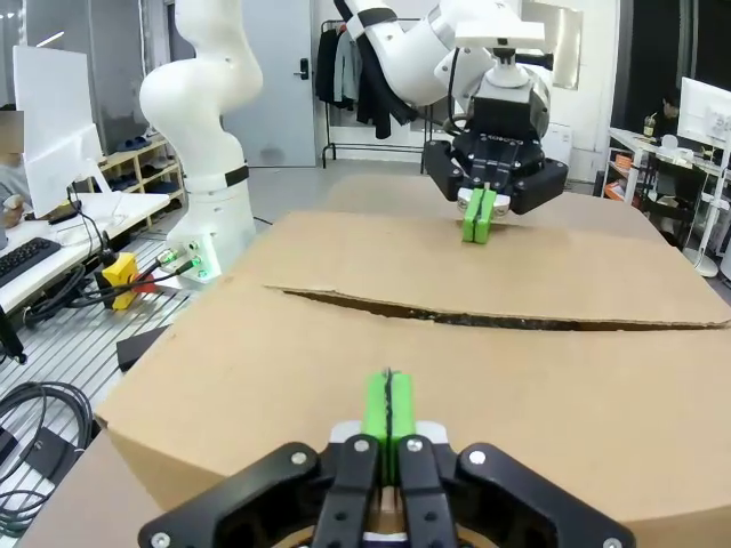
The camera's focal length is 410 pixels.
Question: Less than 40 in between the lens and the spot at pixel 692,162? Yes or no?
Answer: no

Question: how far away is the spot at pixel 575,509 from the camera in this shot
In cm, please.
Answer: 7.5 cm

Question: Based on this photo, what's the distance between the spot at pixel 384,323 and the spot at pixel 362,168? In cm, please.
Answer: 382.5 cm

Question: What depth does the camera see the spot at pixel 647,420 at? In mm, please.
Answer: 140 mm

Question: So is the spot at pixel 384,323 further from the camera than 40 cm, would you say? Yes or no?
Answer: no

